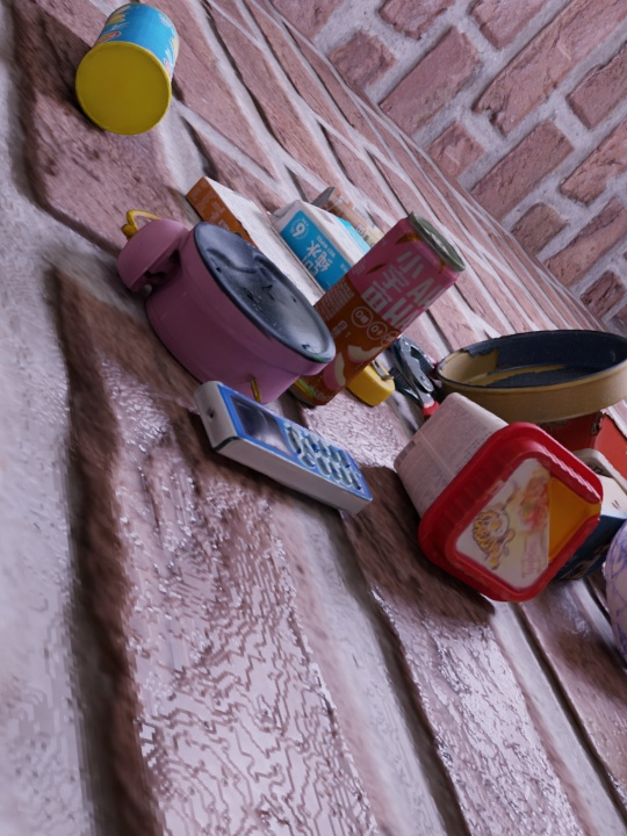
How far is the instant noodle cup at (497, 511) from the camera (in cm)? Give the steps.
Opposite edges: (413, 437), (568, 561)
Actual size parallel to the image plane ≈ 14.3 cm
Apparent size = sqrt((568 - 413)^2 + (561 - 437)^2) = 198 px
Focal length ≈ 1070 px
Depth = focal length * actual size / apparent size = 1070 * 14.3 / 198 = 77.3 cm
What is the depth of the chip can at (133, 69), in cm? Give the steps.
Opposite edges: (130, 3), (130, 135)
Actual size parallel to the image plane ≈ 11.3 cm
Apparent size = 135 - 3 = 132 px
Depth = focal length * actual size / apparent size = 1070 * 11.3 / 132 = 91.6 cm
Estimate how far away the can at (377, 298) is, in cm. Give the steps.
Opposite edges: (290, 391), (448, 240)
Actual size parallel to the image plane ≈ 15.3 cm
Apparent size = sqrt((448 - 290)^2 + (391 - 240)^2) = 219 px
Depth = focal length * actual size / apparent size = 1070 * 15.3 / 219 = 74.8 cm
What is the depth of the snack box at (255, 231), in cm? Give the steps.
Opposite edges: (189, 189), (323, 292)
Actual size parallel to the image plane ≈ 14.1 cm
Apparent size = sqrt((323 - 189)^2 + (292 - 189)^2) = 169 px
Depth = focal length * actual size / apparent size = 1070 * 14.1 / 169 = 89.3 cm
